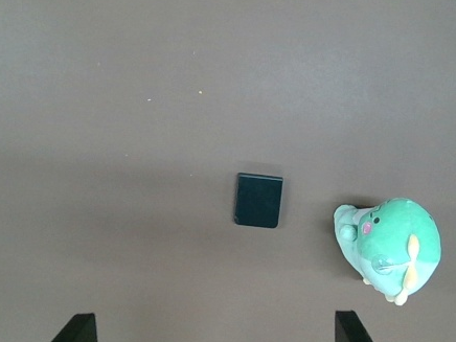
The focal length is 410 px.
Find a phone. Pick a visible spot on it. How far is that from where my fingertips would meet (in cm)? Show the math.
Where the fingertips would meet: pixel (216, 319), depth ≈ 16.4 cm
Phone: pixel (257, 201), depth ≈ 65.2 cm
Forward = object depth − fingertip depth = 65.2 − 16.4 = 48.8 cm
Right of the fingertips ≈ 3.4 cm
Down from the fingertips ≈ -1.3 cm
Total distance = √(forward² + right² + down²) = √(48.8² + 3.4² + (-1.3)²) = 48.9 cm
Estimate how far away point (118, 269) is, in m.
0.688
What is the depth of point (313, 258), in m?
0.672
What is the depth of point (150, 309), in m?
0.695
